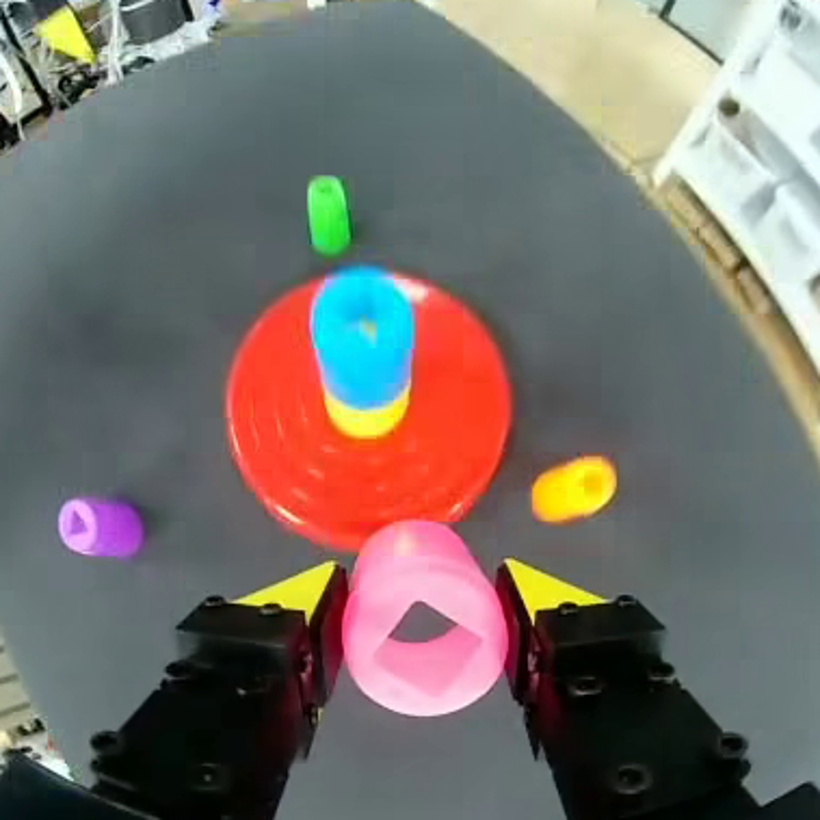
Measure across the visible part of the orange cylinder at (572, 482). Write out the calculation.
True size ≈ 3.1 cm
Opposite edges: (566, 463), (584, 517)
Apparent size = √((584 − 566)² + (517 − 463)²) = 57 px
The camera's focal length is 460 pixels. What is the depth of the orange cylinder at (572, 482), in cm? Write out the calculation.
Depth = focal length × true size / apparent size = 460 × 3.1 / 57 = 25.0 cm
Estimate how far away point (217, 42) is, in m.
0.39
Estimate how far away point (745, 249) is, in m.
1.16
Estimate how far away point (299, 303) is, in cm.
27.6
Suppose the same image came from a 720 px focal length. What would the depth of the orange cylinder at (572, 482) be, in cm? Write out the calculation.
Depth = focal length × true size / apparent size = 720 × 3.1 / 57 = 39.2 cm
